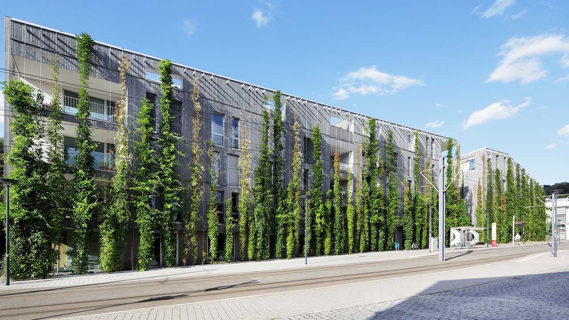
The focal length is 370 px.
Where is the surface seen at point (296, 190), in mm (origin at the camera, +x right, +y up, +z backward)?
(1050, -2665, -32062)

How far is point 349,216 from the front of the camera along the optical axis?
36.1 meters

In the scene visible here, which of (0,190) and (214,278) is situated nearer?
(214,278)

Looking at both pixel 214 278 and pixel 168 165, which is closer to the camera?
pixel 214 278

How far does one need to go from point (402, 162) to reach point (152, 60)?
31.0 metres

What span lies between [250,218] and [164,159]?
8316 millimetres

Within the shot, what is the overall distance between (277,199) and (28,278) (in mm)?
17377

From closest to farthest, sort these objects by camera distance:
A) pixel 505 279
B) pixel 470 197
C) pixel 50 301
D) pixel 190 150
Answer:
pixel 50 301 < pixel 505 279 < pixel 190 150 < pixel 470 197

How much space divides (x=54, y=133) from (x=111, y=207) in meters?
5.14

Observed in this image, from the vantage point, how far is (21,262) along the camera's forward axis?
60.9 feet

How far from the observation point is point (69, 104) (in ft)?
77.0

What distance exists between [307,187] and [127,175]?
16170 mm

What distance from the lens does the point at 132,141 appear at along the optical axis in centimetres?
2378

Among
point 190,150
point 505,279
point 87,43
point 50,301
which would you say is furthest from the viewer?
point 190,150

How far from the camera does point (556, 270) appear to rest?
20.1 meters

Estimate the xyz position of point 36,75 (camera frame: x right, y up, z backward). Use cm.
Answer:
(-1481, 502, -2195)

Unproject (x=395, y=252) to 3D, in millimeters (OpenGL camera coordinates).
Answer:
(11510, -9545, -38094)

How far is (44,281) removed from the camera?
18.0 metres

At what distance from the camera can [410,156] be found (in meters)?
45.9

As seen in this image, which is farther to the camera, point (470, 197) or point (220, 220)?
point (470, 197)

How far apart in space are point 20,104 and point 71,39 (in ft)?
17.4

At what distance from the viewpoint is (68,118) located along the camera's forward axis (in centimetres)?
2183

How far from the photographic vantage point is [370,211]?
1512 inches
